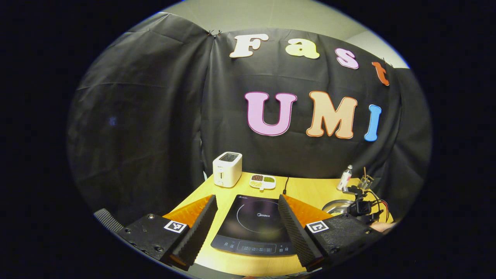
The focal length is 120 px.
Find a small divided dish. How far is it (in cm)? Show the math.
Position in the image: (263, 181)
Edge pixels: (249, 181), (276, 184)
Size in the image = √((276 − 249)² + (184 − 181)²) = 27 px
True size ≈ 16.0 cm
Distance = focal length × true size / size in the image = 120 × 16.0 / 27 = 71.1 cm
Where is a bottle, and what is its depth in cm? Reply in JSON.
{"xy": [345, 178], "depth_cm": 53.4}
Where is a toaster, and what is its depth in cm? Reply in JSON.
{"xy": [227, 169], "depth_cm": 61.6}
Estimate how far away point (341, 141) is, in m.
0.633
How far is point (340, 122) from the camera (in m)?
0.608
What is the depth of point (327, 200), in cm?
51.4
